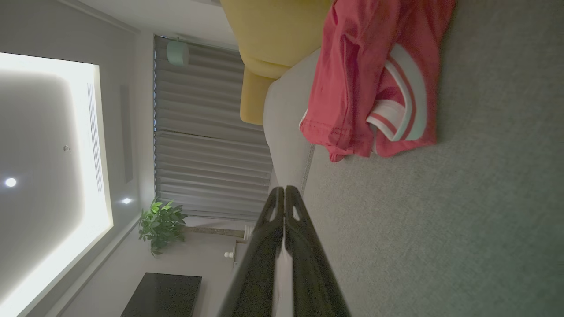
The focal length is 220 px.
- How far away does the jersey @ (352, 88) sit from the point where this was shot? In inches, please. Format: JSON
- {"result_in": 6.6}
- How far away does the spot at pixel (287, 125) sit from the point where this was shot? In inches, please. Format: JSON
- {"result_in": 32.4}
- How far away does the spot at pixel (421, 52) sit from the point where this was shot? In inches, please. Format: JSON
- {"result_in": 5.8}
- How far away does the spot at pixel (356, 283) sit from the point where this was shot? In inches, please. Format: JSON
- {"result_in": 8.3}
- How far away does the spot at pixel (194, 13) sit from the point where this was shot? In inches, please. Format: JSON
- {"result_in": 70.4}
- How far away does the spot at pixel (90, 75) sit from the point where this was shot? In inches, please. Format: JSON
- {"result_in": 93.7}
